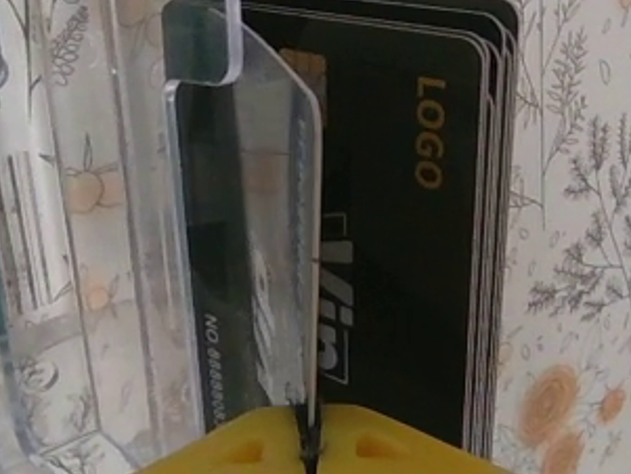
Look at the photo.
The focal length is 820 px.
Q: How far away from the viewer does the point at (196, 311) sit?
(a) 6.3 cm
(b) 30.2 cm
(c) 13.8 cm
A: c
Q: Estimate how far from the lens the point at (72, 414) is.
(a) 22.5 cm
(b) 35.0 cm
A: a
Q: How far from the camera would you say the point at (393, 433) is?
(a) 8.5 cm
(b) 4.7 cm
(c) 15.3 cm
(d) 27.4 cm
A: a
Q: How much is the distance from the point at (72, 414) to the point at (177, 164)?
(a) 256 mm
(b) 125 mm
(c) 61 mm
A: b
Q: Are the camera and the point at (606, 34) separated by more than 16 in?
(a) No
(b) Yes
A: a
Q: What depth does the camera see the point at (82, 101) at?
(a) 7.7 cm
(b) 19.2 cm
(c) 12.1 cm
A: b
